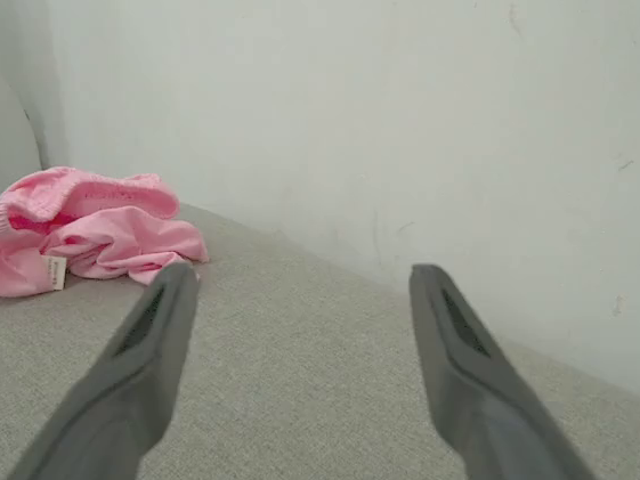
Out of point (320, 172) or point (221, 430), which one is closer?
point (221, 430)

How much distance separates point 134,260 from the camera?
450 mm

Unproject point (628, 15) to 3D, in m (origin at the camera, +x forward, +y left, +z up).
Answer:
(0.442, -0.242, 0.177)

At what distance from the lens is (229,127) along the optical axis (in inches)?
31.15

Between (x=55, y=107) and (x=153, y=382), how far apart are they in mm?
1179

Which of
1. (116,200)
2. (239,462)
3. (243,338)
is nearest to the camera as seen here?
(239,462)

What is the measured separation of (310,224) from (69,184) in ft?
1.145

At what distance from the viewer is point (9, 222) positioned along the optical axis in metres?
0.433

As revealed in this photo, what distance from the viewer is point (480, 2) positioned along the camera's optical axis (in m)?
0.515

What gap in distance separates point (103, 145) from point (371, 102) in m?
0.616

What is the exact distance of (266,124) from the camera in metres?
0.741

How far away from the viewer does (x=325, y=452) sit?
0.297 metres

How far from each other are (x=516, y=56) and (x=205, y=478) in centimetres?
43.5

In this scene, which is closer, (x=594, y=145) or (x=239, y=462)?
(x=239, y=462)

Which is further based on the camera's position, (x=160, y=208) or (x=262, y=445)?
(x=160, y=208)

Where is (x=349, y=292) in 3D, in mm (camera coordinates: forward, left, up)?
(483, -25, -45)

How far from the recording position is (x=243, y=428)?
0.310 m

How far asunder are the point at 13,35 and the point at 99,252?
92.2cm

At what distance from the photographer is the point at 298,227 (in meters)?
0.761

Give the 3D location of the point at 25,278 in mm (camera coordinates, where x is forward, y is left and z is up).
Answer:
(430, 231, -30)

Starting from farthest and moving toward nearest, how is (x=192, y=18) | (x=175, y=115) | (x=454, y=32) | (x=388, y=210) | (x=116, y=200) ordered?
(x=175, y=115), (x=192, y=18), (x=388, y=210), (x=454, y=32), (x=116, y=200)

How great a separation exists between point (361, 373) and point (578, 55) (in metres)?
0.328

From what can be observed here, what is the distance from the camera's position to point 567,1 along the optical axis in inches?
18.39
